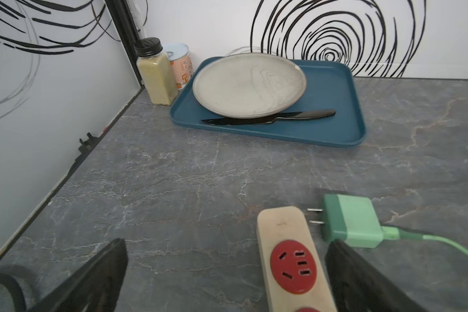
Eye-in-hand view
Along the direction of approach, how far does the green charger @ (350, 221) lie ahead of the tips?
2.9 inches
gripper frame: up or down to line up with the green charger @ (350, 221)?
down
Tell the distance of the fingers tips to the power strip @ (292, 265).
4.2 inches
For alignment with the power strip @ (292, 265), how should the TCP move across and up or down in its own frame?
2.1 inches right, then 3.2 inches down
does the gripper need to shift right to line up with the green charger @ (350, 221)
yes
